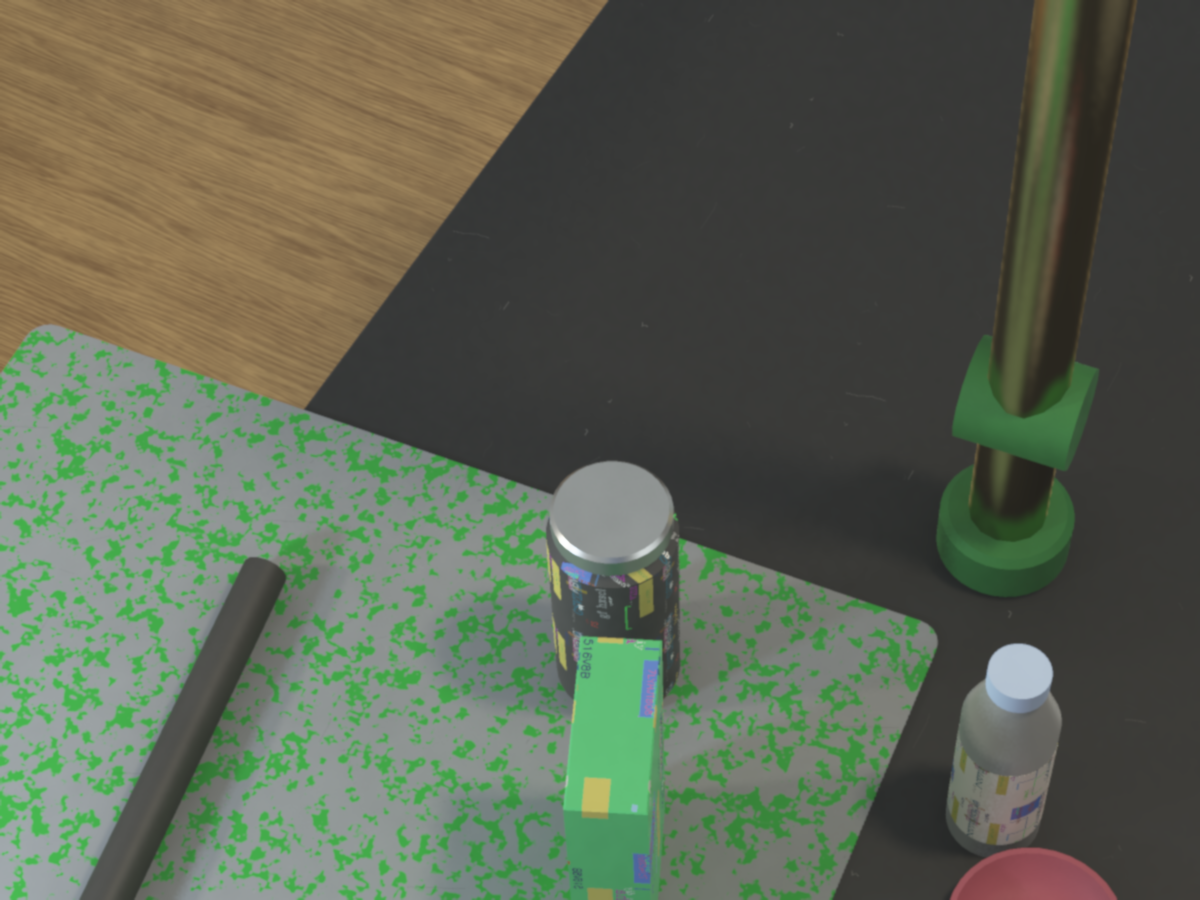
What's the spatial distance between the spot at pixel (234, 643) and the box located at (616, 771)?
~29cm
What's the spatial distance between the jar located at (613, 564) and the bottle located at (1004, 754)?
~21cm
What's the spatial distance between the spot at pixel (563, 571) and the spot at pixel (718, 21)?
~52cm
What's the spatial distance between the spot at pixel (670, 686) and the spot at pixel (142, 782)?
~28cm
